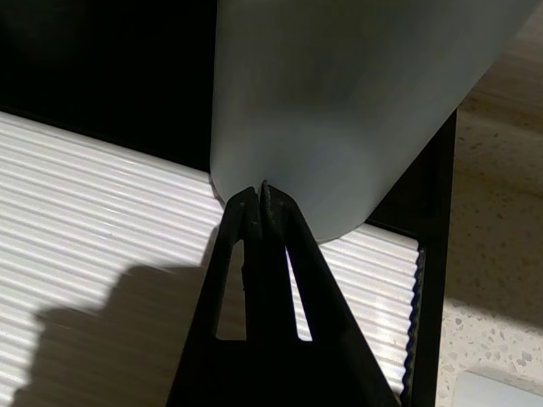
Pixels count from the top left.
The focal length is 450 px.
Prompt: how far between the grey cup seen at (346,96) and point (91,210)
Give it in meters. Roughly is fine.
Response: 0.09 meters

Prompt: Estimate depth: the grey cup seen at (346,96). Give it in meters. Roughly is fine.
Response: 0.10 meters

Prompt: Which of the two, point (25,324) or point (456,207), is further from the camera?
Response: point (456,207)

Prompt: I want to know how far point (456,207) is from point (25,324). Give it in meters. Roughly is fine.
Response: 0.22 meters

Prompt: What's the distance to point (486,377) from the camera position? Give it in meters. Roughly is fine.
Response: 0.22 meters

Prompt: Work out which of point (360,101) and point (38,3) is closer to the camera.
Response: point (360,101)

Prompt: how far is point (360,101) from point (72,52) in real life
Give it in meters. Roughly is fine.
Response: 0.12 meters

Prompt: From where this photo was taken, how far away is point (72,52)? Give it in meters. Roughly is fine.
Response: 0.16 meters

